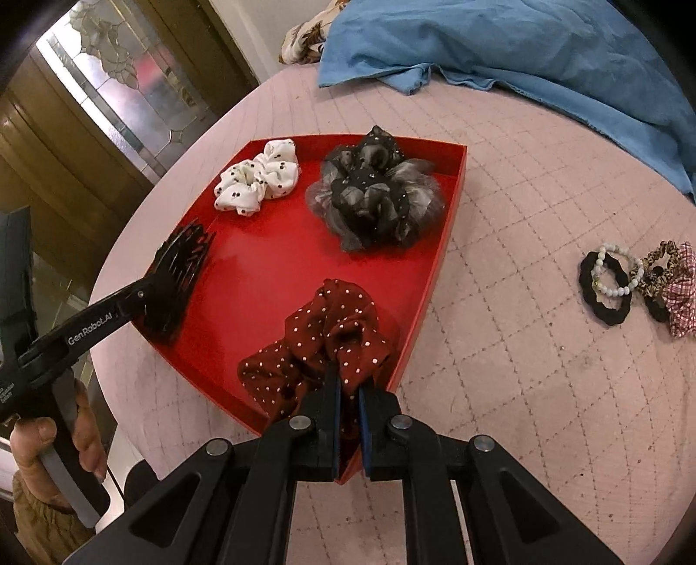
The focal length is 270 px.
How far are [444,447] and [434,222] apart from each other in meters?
0.13

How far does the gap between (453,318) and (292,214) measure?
0.517 feet

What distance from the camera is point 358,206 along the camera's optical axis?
6.03 inches

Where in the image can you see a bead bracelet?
(631, 281)

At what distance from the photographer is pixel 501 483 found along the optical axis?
0.05m

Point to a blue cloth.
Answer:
(523, 48)

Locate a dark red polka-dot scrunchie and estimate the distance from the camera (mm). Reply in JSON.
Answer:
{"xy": [331, 330], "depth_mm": 121}

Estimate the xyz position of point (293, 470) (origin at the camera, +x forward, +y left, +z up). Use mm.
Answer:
(65, 14, -49)

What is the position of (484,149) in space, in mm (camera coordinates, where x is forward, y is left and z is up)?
(208, -140, 151)

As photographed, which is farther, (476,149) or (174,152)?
(174,152)

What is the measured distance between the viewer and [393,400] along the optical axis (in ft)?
0.30

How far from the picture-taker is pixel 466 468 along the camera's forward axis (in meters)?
0.06

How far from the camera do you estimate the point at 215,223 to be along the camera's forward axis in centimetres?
25.3

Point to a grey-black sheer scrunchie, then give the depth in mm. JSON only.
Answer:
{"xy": [373, 194], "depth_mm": 151}

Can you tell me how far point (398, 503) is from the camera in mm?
113

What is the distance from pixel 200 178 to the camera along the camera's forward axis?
1.124 ft

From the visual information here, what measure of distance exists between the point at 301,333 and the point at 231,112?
0.64 metres

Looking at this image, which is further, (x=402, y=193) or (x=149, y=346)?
(x=149, y=346)

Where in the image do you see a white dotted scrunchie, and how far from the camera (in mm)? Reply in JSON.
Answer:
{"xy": [256, 182], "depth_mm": 222}

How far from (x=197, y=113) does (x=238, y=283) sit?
3.032ft

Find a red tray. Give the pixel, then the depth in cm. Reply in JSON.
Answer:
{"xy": [261, 278], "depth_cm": 20.2}

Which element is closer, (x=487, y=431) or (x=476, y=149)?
(x=487, y=431)

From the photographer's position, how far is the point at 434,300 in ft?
0.53
